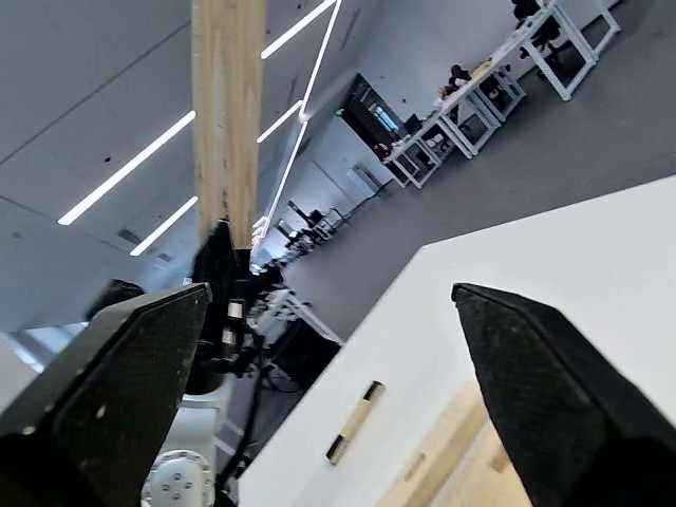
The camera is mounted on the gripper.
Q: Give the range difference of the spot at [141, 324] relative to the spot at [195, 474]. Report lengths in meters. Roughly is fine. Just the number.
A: -0.25
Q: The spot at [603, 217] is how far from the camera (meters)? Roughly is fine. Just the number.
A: 0.40
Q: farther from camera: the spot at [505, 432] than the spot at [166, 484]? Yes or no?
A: no
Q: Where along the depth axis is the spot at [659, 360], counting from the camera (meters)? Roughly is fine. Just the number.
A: 0.24
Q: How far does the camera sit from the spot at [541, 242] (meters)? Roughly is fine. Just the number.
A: 0.46
